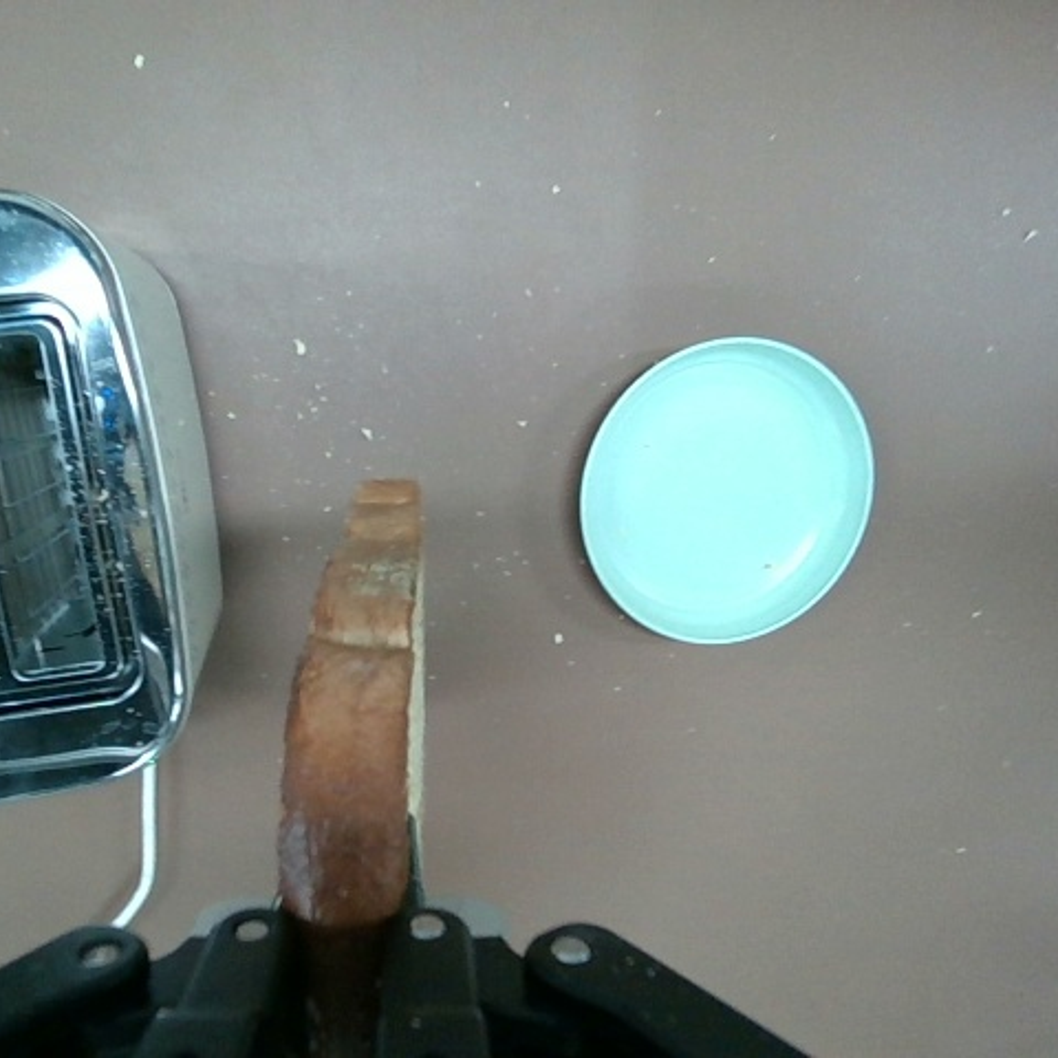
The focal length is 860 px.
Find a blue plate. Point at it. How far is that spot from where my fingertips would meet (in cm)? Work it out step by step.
Where the fingertips would meet: pixel (359, 861), depth ≈ 16.4 cm
Blue plate: pixel (730, 468), depth ≈ 55.9 cm
Ahead = object depth − fingertip depth = 55.9 − 16.4 = 39.5 cm
Right of the fingertips ≈ 21.9 cm
Down from the fingertips ≈ -10.8 cm
Straight-line distance = √(ahead² + right² + down²) = √(39.5² + 21.9² + (-10.8)²) = 46.4 cm
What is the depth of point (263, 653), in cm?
55.1
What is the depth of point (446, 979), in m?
0.103
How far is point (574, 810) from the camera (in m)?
0.604
